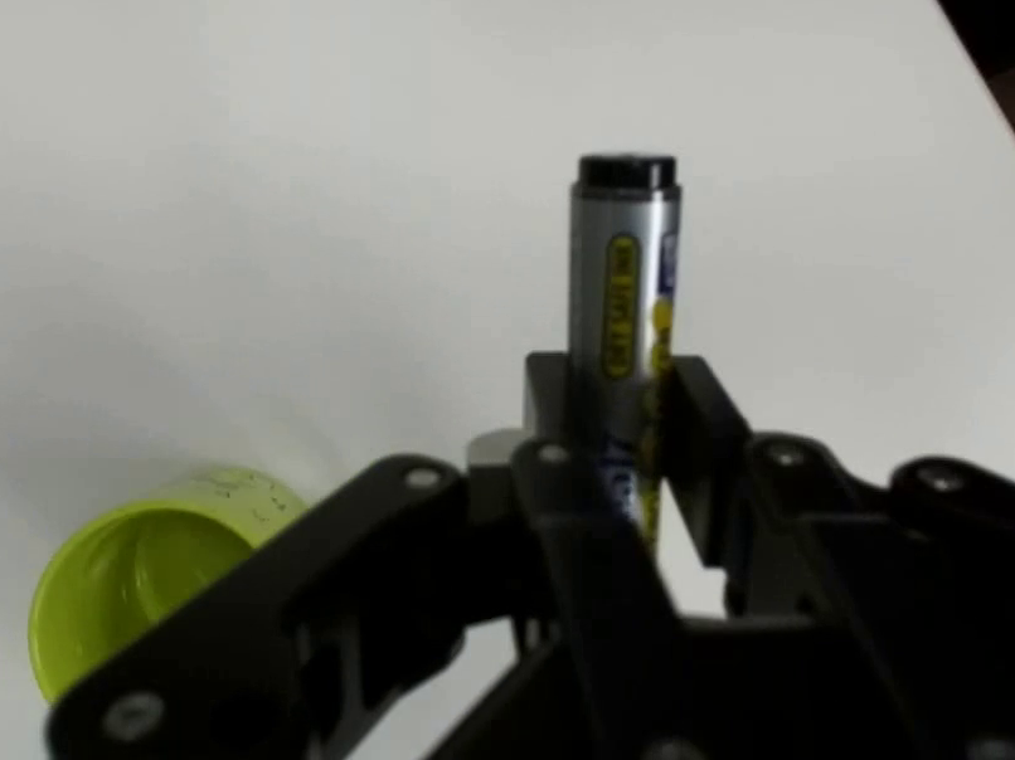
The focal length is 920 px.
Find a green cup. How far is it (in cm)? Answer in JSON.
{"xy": [163, 544], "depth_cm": 38.4}
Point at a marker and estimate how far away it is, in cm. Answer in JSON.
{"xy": [627, 191], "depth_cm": 15.4}
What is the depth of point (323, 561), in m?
0.10
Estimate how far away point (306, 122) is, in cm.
39.7
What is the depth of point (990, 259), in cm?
39.9
